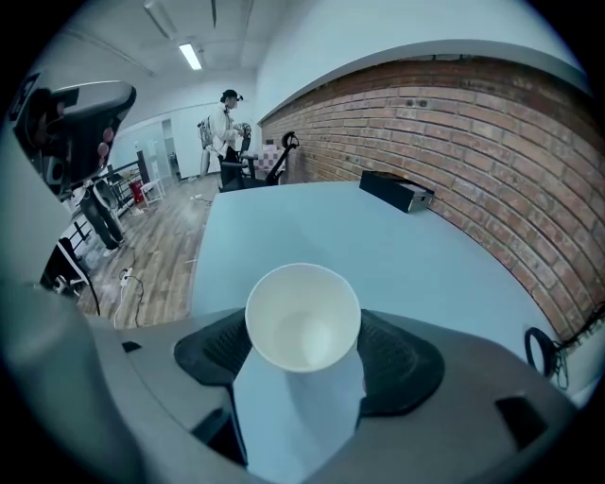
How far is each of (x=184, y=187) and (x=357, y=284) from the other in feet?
14.153

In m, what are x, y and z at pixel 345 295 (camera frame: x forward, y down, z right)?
(0.084, 0.034, 0.025)

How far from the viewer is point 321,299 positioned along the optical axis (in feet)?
0.295

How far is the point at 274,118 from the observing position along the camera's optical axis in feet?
7.106

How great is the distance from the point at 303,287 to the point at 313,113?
159.5 cm

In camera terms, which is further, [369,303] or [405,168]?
[405,168]

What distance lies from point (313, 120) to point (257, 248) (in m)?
1.455

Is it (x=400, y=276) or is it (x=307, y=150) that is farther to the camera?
(x=307, y=150)

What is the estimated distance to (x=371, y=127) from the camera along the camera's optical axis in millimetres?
637

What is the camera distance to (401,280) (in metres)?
0.220

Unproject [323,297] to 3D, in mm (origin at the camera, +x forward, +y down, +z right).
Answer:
(90, 37, 13)

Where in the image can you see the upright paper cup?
(302, 321)

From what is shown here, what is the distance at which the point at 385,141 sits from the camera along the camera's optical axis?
1.952 feet

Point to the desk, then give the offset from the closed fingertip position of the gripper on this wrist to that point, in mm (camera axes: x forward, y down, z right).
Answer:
[313, 231], offset (212, -75, 26)

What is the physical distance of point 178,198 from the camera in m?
2.349

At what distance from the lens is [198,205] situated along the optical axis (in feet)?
6.781

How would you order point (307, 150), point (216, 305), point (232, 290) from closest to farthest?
point (216, 305) < point (232, 290) < point (307, 150)

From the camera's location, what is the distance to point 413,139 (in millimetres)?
461

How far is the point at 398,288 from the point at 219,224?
0.400 m
